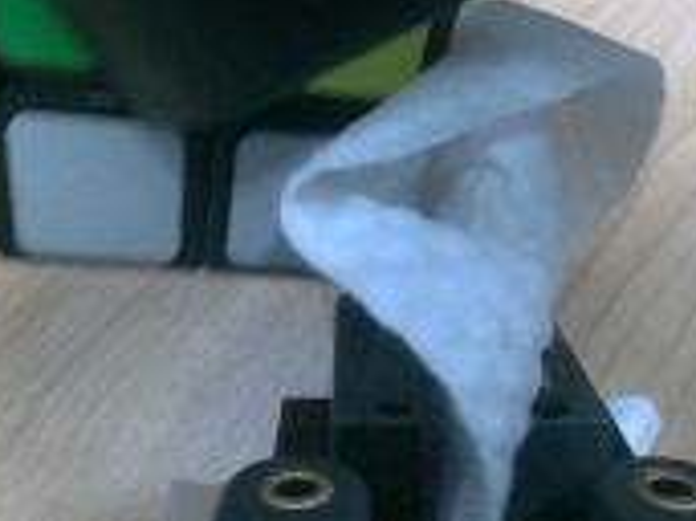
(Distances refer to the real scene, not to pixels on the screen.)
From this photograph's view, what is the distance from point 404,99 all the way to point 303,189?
0.01m

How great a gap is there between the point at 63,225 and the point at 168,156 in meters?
0.01

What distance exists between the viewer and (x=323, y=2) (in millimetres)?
58

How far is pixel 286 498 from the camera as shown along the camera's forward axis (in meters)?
0.07

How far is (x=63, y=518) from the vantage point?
0.477 feet

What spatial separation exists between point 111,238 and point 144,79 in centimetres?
2.0

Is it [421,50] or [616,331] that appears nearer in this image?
[421,50]

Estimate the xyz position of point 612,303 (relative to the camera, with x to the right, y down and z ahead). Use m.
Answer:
(0.057, 0.009, 0.189)

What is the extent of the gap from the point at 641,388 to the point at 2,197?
13.4 centimetres

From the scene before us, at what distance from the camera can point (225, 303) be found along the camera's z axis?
7.14 inches

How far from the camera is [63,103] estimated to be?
72 millimetres

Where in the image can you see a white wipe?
(486, 262)

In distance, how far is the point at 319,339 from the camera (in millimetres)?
176

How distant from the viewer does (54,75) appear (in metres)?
0.07

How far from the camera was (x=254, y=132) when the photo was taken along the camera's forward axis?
0.07 meters

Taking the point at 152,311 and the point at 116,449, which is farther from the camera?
the point at 152,311

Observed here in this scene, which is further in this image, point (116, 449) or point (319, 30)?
point (116, 449)

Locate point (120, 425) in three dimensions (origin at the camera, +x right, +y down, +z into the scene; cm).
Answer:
(-4.1, 3.0, 15.9)
